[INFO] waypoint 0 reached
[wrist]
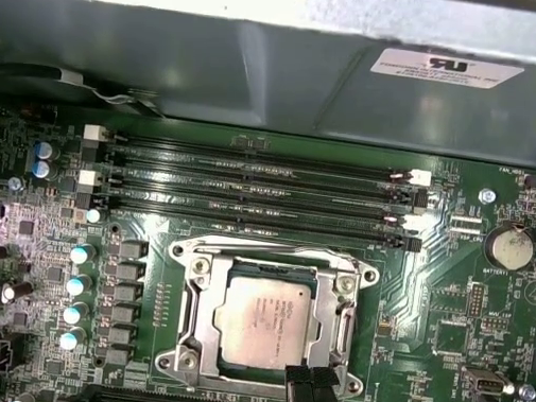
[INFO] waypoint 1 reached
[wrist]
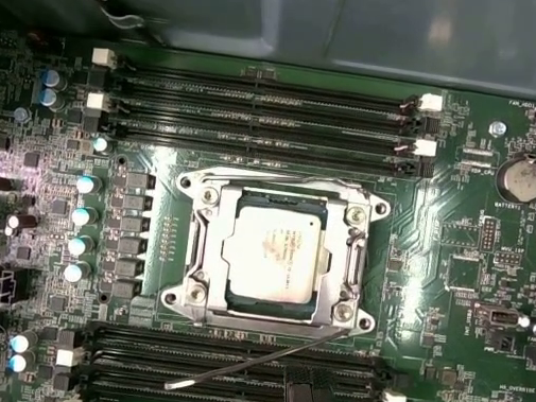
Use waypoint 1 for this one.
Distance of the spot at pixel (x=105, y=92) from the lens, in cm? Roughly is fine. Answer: 19
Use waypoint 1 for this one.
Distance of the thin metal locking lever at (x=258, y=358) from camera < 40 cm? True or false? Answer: True
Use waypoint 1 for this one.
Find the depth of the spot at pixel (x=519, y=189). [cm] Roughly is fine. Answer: 20
